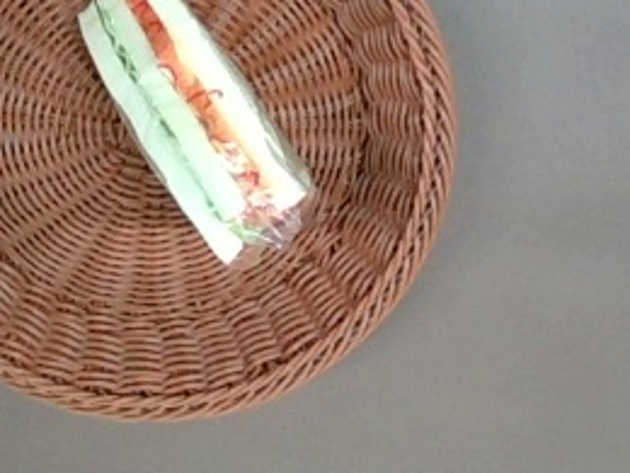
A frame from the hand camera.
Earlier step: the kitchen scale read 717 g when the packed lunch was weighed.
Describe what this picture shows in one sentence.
A sandwich in clear plastic wrap lies in a round, reddish-brown woven basket on a plain grey surface.

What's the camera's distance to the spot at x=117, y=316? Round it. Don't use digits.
Fifty-two centimetres.

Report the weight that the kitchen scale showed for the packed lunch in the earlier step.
The kitchen scale showed 717 g.

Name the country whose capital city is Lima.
Lima is the capital of Peru.

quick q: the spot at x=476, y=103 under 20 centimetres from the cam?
No.

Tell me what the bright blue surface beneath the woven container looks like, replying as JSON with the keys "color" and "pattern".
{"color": "grey, not bright blue", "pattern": "plain"}

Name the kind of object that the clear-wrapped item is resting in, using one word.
Basket

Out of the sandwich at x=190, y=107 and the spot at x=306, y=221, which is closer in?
The sandwich at x=190, y=107.

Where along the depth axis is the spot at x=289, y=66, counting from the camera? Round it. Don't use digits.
Forty-seven centimetres.

